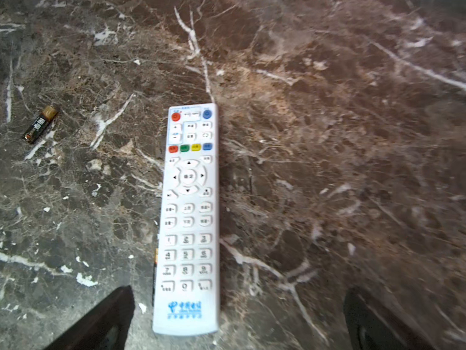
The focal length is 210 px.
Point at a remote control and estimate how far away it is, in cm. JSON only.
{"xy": [186, 285], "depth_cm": 16.3}
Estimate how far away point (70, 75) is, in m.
0.25
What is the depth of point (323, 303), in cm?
17.1
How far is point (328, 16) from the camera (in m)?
0.25
